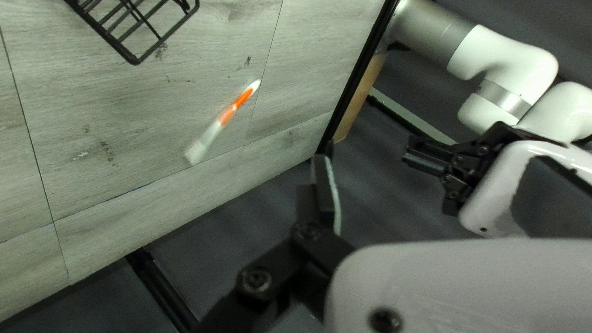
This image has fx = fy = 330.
[request] Is the toothbrush near (228, 117) out past 30 cm from the camera?
[reply] yep
[request] How far do you reckon point (170, 235) is from the toothbrush near (228, 117)? I need it in centimetres.
[reply] 34.5
[request] How far away does point (296, 129) sit from the point where this was shot? I need it in centimetres.
[reply] 72.4
[request] Tell me the distance between the camera and point (251, 287). I need it in centimetres.
[reply] 9.4
[request] How far do you reckon point (296, 129) is from point (534, 32)? I need it in centimetres.
[reply] 64.0
